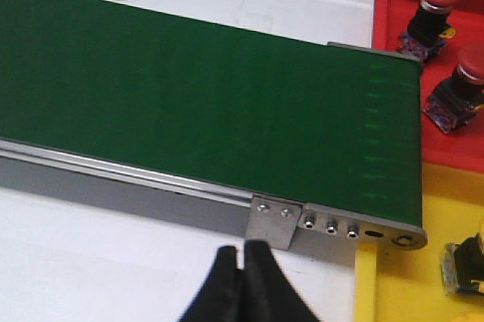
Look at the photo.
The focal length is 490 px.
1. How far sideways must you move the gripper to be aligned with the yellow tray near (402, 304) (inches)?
right: 4.5 in
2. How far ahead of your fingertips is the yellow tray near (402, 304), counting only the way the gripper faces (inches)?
7.4 in
